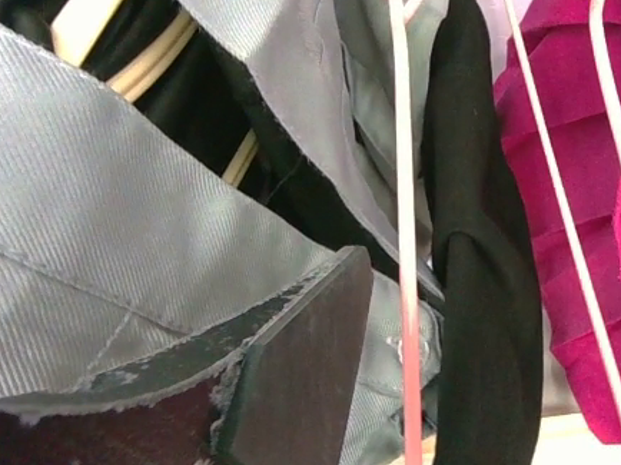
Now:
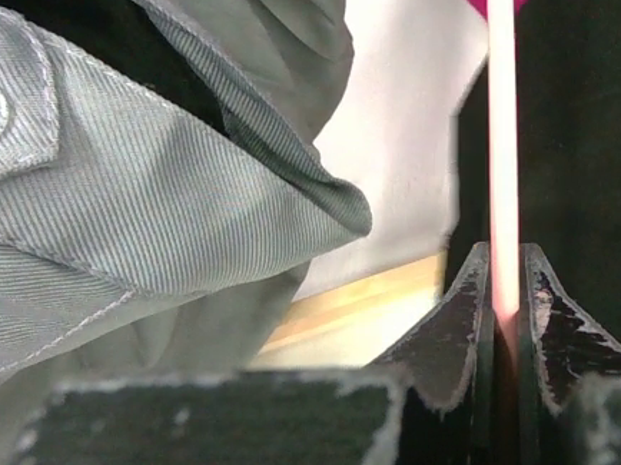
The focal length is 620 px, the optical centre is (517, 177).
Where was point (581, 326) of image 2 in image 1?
on the gripper
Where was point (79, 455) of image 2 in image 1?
on the gripper
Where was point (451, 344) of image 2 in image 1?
on the gripper
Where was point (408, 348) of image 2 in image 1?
on the gripper
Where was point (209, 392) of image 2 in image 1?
on the gripper
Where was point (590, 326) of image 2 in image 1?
on the gripper
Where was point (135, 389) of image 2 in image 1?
on the gripper
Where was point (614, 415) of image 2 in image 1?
on the gripper
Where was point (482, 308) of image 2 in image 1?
on the gripper
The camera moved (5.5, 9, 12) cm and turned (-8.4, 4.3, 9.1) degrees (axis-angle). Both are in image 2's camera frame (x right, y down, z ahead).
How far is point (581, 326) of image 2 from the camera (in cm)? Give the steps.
Same point in image 1: it moves with the camera, so can't triangulate
Estimated depth ≈ 9.3 cm
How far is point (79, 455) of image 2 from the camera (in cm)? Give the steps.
Same point in image 1: it moves with the camera, so can't triangulate
Estimated depth ≈ 3.1 cm
